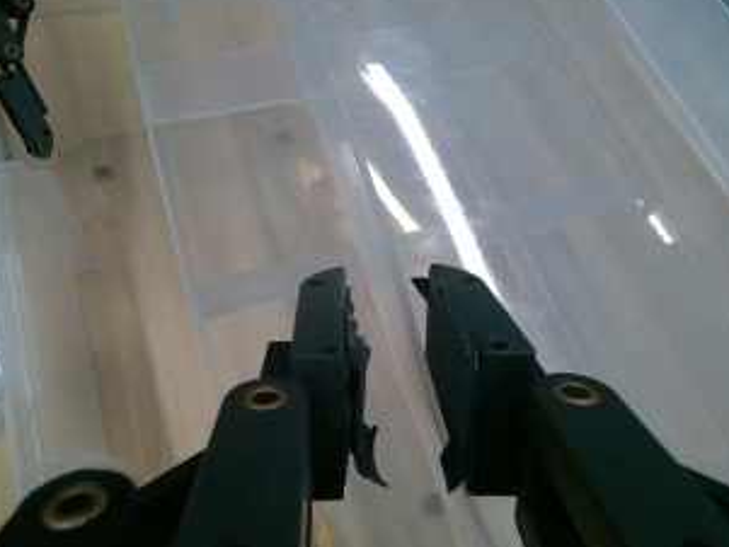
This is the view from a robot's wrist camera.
Question: What distance is the spot at (69, 32) from the camera at, in m?
Answer: About 0.370 m.

Question: What distance is the spot at (473, 410) from the camera at, in m?
Answer: About 0.077 m.

Question: What distance is the spot at (119, 209) from the camera at, in m?
Answer: About 0.317 m.

Question: What distance is the spot at (6, 357) from the camera at, in m?
Answer: About 0.179 m.

Question: What distance is the spot at (318, 240) from the camera at, in m?
Answer: About 0.332 m.

